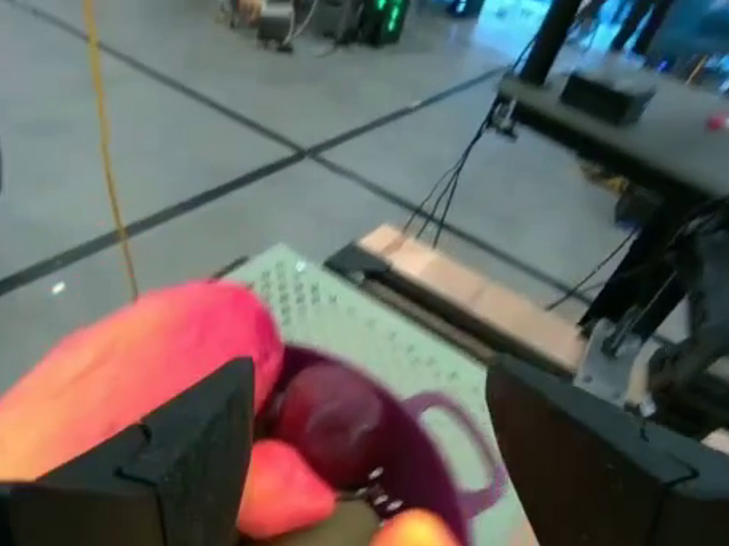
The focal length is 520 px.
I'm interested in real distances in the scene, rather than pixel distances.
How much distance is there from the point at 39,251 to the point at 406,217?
157.5cm

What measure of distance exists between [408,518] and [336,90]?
12.127ft

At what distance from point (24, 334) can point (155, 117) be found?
1651 millimetres

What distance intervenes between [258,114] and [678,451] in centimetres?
318.8

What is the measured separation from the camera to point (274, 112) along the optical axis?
10.095 ft

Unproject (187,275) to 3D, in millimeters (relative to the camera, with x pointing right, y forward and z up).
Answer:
(-657, 1870, -9)

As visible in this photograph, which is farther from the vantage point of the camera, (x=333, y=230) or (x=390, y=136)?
(x=390, y=136)

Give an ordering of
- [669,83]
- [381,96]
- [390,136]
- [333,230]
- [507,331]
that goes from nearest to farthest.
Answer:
[507,331] → [669,83] → [333,230] → [390,136] → [381,96]

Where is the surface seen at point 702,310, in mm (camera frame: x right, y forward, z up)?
(313, 506, -35)

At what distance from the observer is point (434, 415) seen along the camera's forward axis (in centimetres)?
24.0

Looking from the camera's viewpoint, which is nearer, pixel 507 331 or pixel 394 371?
pixel 394 371

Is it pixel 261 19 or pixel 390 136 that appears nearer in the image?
pixel 390 136

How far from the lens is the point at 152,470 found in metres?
0.059

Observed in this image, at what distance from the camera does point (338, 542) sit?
0.571ft

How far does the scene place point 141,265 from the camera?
72.85 inches

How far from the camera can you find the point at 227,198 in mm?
2309

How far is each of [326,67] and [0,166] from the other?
8.167ft

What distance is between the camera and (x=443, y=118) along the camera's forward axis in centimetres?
361.7

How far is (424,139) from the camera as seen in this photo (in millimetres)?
3280

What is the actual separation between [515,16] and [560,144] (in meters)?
5.425

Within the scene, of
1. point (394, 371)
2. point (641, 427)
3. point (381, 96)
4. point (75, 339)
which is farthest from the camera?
point (381, 96)

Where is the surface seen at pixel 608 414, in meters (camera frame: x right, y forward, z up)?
(0.036, 0.079, -0.021)

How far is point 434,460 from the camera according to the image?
0.199 m
